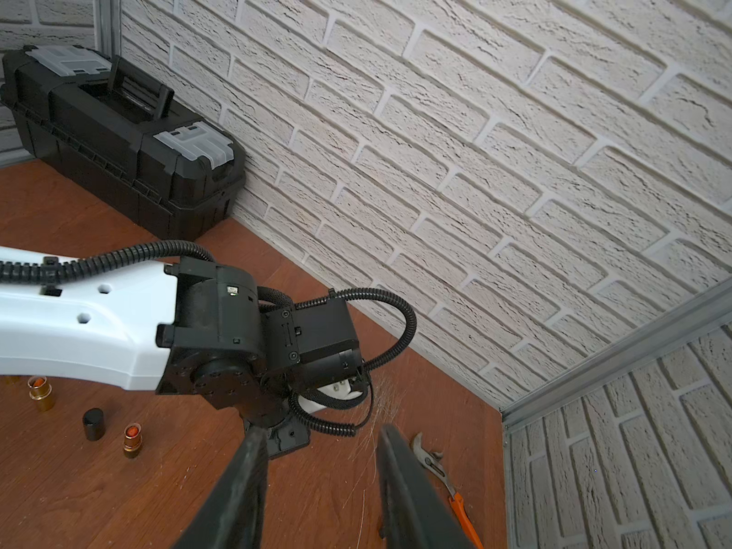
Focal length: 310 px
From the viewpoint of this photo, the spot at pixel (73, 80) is 48 cm away.
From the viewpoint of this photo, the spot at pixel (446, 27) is 47 cm away.
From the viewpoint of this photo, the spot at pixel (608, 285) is 59 cm away.
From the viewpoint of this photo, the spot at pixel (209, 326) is 18 cm away.
